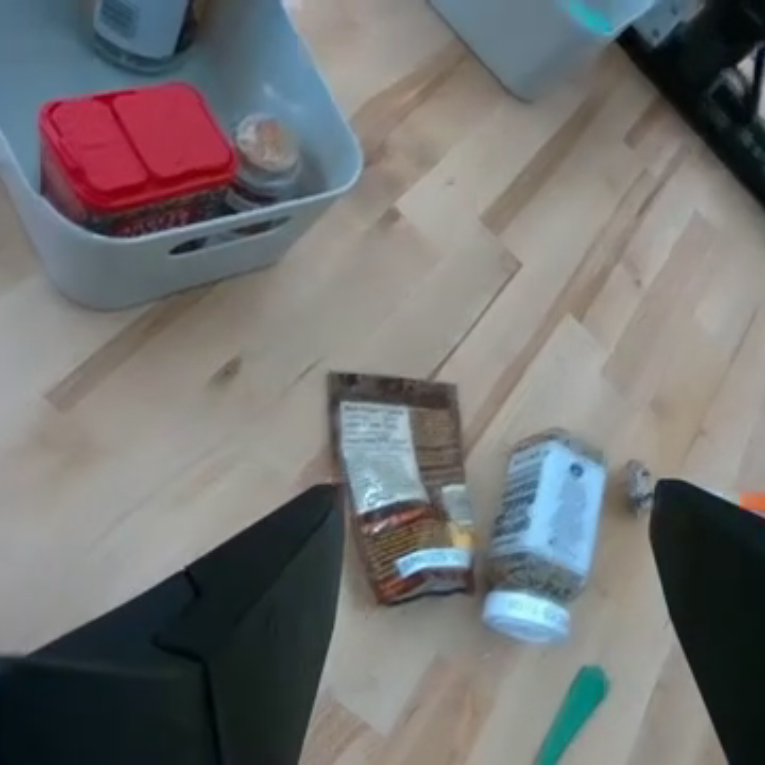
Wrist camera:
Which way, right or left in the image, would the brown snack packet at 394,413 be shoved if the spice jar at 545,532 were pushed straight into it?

left

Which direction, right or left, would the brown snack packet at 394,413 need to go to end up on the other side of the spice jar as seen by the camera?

right

